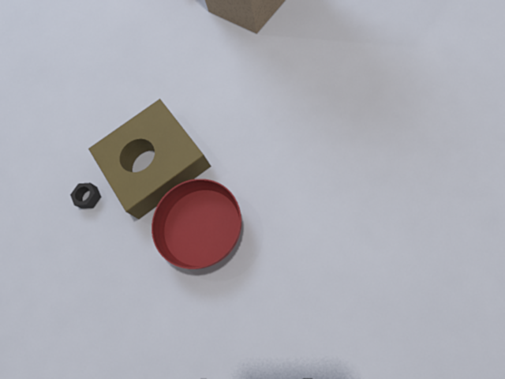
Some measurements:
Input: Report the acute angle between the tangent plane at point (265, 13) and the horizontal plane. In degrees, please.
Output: 90
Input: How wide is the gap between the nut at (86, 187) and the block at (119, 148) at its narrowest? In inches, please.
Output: 0.6
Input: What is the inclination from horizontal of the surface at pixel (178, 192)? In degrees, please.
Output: 79
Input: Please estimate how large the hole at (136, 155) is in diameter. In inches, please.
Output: 1.2
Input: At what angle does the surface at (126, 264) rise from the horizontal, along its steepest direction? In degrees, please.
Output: 0
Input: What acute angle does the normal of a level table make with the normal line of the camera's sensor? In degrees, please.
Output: 23
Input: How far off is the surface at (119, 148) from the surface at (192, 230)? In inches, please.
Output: 3.6
